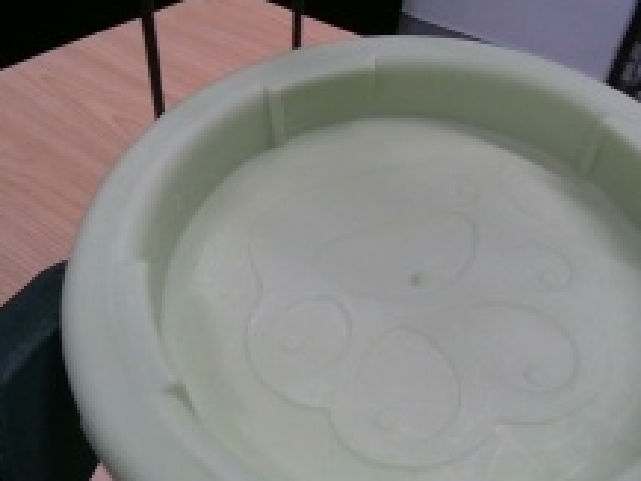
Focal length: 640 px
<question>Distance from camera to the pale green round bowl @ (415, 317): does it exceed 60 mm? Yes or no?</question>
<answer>Yes</answer>
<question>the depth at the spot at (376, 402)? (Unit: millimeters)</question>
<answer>Depth: 68 mm.</answer>
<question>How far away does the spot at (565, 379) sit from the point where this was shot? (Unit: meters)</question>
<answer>It's 0.068 m away.</answer>
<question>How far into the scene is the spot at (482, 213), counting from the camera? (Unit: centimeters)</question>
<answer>Depth: 8.3 cm.</answer>
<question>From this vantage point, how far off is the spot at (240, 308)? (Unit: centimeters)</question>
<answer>Approximately 7.6 cm.</answer>
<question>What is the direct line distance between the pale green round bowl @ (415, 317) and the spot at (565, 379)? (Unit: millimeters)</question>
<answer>~18 mm</answer>
